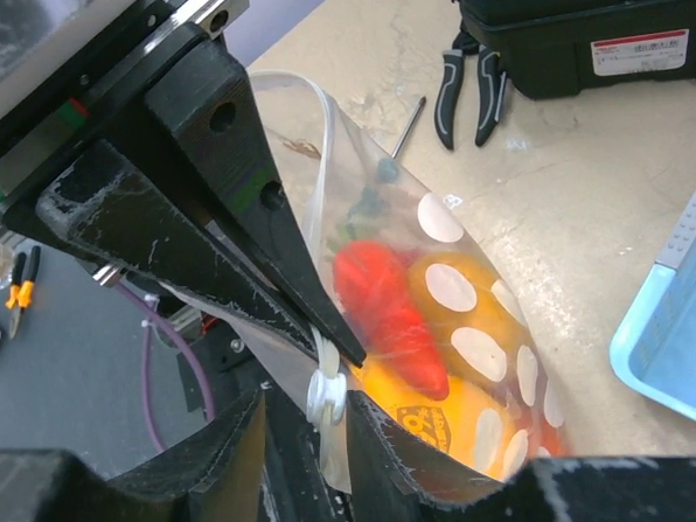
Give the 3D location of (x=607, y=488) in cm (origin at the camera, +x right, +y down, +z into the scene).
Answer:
(1.7, 1.5, 3.3)

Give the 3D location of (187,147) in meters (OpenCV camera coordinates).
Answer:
(-0.036, -0.025, 0.111)

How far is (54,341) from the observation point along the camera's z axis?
2.087 ft

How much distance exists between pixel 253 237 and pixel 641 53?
0.346 metres

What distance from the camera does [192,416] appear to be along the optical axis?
0.488 m

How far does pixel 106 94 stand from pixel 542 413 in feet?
0.806

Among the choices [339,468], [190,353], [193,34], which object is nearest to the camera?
[193,34]

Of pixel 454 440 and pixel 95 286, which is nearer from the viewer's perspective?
pixel 454 440

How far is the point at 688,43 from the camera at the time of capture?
0.349 metres

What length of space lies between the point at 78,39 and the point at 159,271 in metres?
0.056

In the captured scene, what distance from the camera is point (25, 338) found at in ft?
2.208

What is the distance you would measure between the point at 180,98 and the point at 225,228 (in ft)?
0.141

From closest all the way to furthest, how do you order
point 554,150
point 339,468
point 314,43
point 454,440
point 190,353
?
1. point 339,468
2. point 454,440
3. point 554,150
4. point 190,353
5. point 314,43

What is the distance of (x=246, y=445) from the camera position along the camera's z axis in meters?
0.095

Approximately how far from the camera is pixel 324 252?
0.209 meters

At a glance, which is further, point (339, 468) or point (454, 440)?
point (454, 440)

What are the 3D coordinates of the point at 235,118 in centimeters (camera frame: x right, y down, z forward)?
(-2.6, -3.3, 11.7)

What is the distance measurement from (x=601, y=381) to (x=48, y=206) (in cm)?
34.8

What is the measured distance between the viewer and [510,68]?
40.9cm

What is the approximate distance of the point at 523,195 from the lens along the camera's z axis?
0.416 meters

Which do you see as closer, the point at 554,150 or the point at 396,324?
the point at 396,324

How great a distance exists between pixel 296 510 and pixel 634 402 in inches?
10.38

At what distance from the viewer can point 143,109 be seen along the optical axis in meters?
0.109
